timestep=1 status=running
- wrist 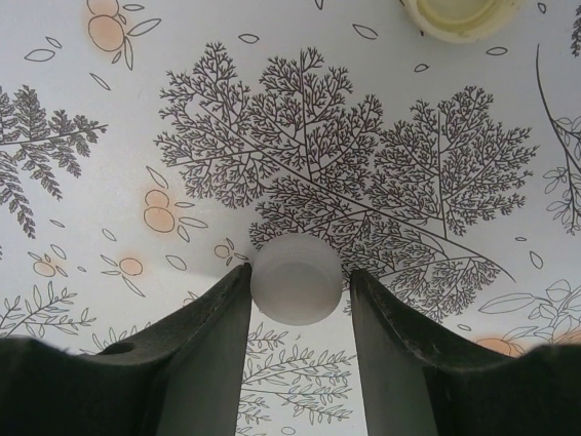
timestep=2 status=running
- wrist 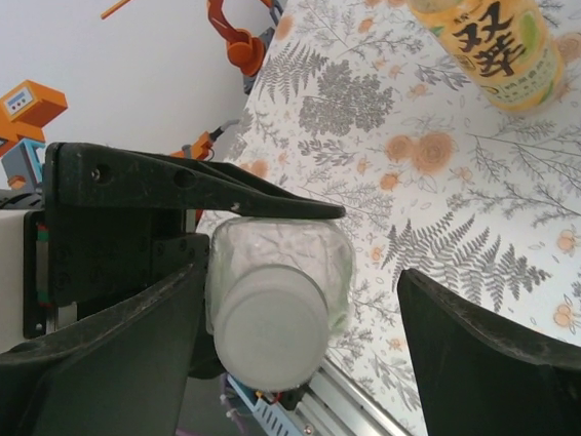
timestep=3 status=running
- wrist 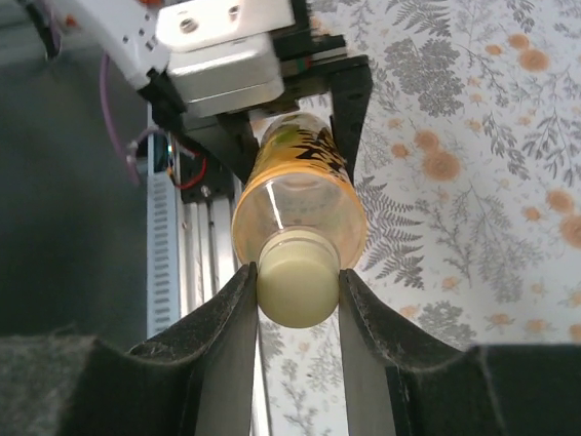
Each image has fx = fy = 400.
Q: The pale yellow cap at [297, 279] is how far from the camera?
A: about 14.1 centimetres
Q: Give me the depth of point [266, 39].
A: about 15.3 centimetres
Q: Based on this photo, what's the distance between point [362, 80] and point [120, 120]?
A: about 51.8 centimetres
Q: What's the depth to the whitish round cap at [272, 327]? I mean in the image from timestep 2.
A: about 10.8 centimetres
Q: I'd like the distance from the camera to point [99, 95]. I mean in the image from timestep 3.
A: about 65.4 centimetres
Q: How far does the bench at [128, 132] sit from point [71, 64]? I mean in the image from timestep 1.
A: about 2.5 centimetres
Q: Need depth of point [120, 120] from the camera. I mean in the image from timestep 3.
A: about 62.4 centimetres
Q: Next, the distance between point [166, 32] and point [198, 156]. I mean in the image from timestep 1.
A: about 3.7 centimetres
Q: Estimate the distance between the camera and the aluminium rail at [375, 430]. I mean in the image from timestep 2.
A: about 39.9 centimetres
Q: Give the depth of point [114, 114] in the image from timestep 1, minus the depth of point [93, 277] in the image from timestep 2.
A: -3.6 centimetres
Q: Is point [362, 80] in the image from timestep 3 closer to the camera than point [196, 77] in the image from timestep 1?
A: no
